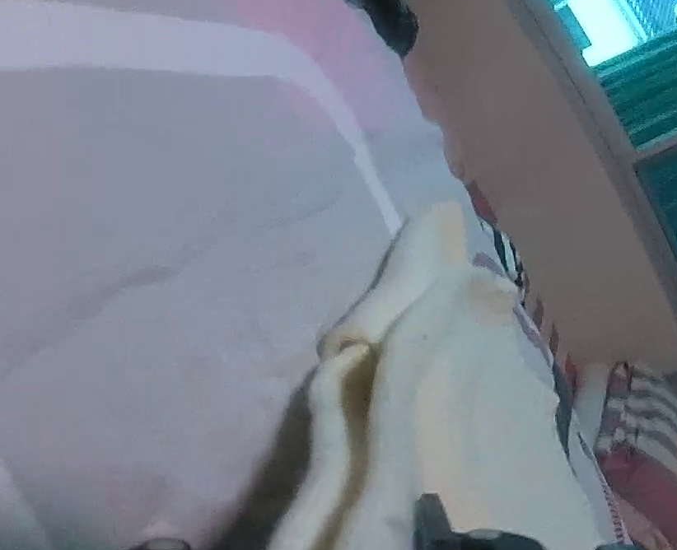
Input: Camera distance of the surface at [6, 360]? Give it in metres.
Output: 0.084 m
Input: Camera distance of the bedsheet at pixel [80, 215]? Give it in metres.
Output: 0.110 m
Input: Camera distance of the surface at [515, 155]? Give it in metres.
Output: 1.779 m
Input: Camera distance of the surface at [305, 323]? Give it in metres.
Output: 0.155 m
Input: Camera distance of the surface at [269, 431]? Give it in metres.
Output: 0.125 m
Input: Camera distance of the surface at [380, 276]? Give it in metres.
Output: 0.196 m
